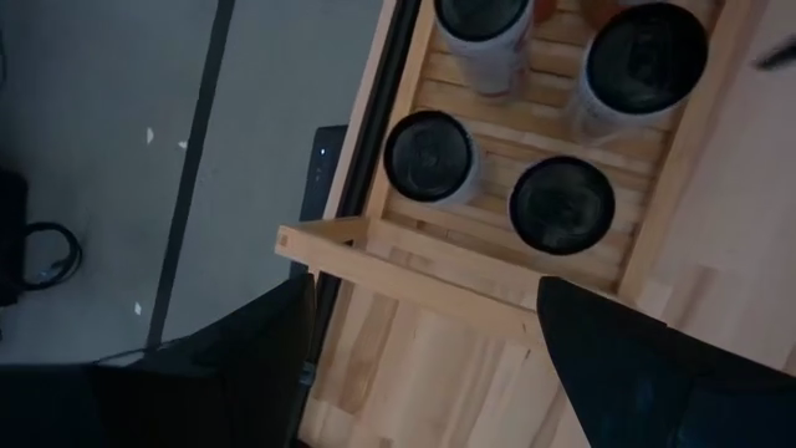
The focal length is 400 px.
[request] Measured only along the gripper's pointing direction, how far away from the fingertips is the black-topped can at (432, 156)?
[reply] Approximately 5.6in.
